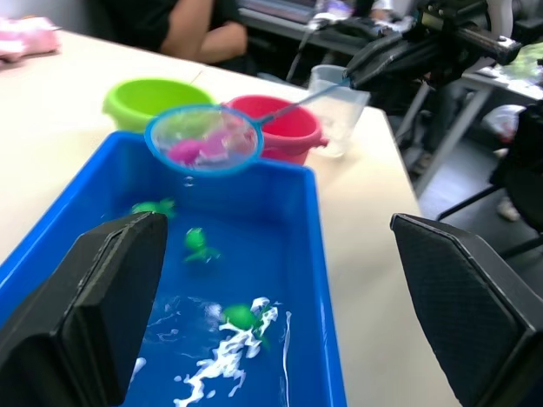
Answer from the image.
Am I right that the spot at (493, 254) is closer to the camera than the spot at (410, 56), or not? -> Yes.
What depth would a depth sensor at the camera report for the spot at (97, 268), in metres? -> Depth: 0.061 m.
Find the depth of the spot at (191, 357). Measure in metres. -> It's about 0.225 m away.
Pick the nearer of the spot at (466, 299) and the spot at (490, 10). -> The spot at (466, 299), I think.
